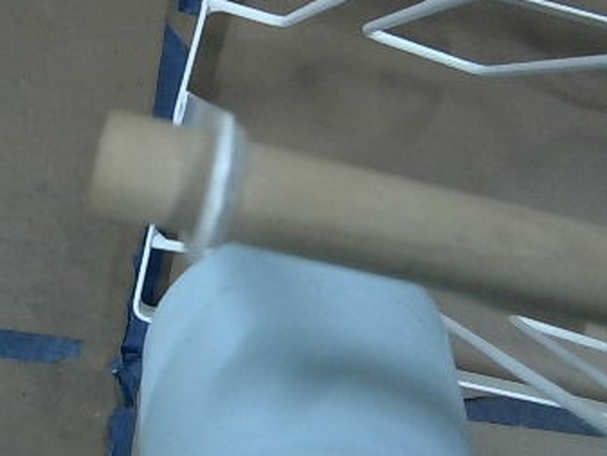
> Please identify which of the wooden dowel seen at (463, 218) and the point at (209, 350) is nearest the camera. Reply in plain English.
Of the wooden dowel seen at (463, 218) and the point at (209, 350), nearest the camera position is the wooden dowel seen at (463, 218).
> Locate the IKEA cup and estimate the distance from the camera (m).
This photo doesn't show any IKEA cup.
